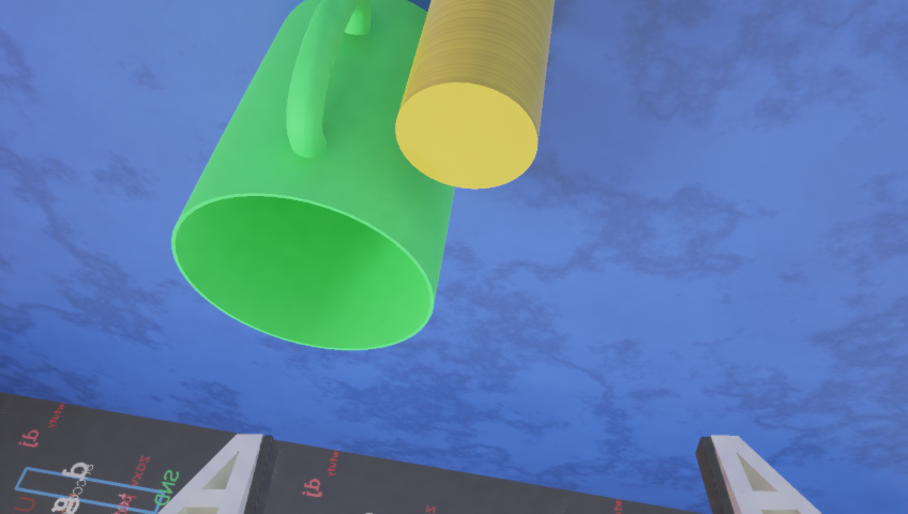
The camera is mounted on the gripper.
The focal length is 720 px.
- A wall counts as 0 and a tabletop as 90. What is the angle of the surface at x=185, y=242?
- Approx. 1 deg
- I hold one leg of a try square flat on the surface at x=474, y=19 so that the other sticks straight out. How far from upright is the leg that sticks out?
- Approx. 90 deg
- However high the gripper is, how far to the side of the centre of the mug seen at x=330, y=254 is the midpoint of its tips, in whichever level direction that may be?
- Approx. 11.3 cm
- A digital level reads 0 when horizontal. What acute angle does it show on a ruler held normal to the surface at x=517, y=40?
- Approx. 0 deg
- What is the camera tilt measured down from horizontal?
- Approx. 36 deg
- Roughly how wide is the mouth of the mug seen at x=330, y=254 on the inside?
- Approx. 8.4 cm
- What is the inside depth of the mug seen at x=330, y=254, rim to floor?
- Approx. 10.2 cm
